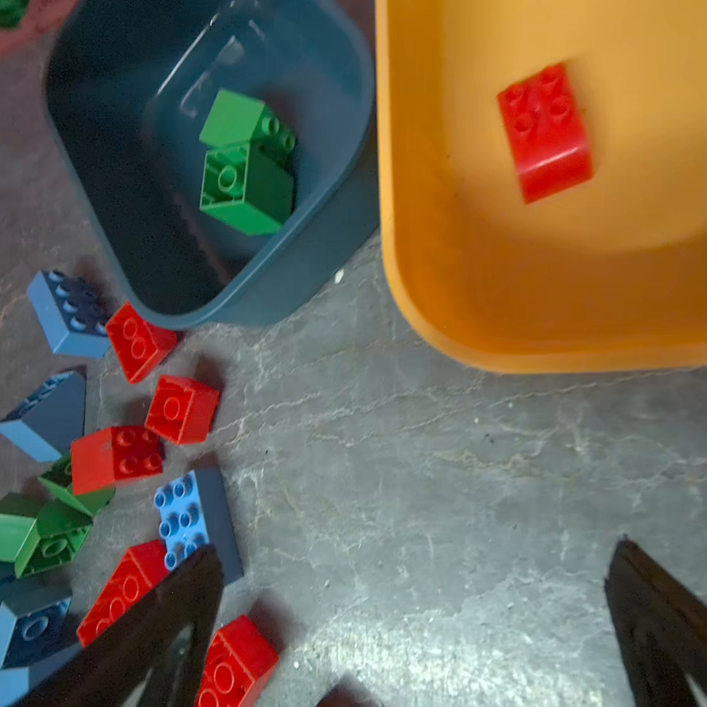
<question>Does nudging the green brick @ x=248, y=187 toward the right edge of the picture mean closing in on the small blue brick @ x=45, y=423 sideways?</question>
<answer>no</answer>
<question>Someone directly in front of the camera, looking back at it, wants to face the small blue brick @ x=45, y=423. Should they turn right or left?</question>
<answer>right</answer>
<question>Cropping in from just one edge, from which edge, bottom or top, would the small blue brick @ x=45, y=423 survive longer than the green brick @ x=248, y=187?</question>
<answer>top</answer>
